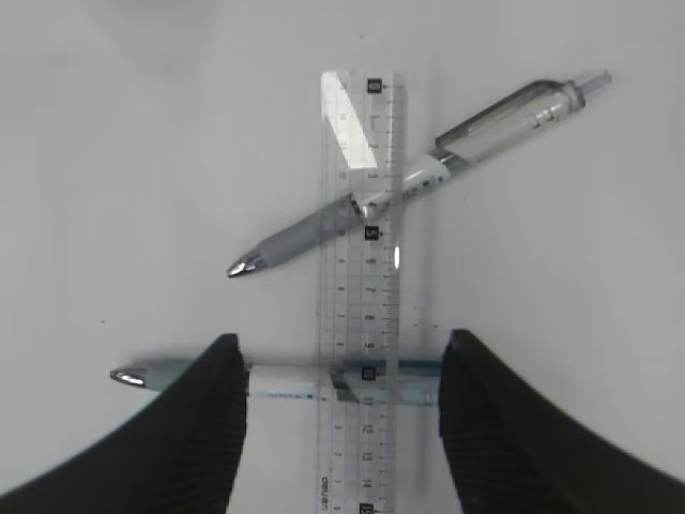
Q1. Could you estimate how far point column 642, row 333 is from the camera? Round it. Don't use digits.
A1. Nineteen centimetres

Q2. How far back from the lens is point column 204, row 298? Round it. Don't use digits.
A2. Twenty-one centimetres

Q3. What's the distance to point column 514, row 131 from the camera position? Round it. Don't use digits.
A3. Eighteen centimetres

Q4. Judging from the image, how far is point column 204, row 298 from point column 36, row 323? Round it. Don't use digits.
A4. Seven centimetres

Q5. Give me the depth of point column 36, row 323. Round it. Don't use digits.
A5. Twenty-two centimetres

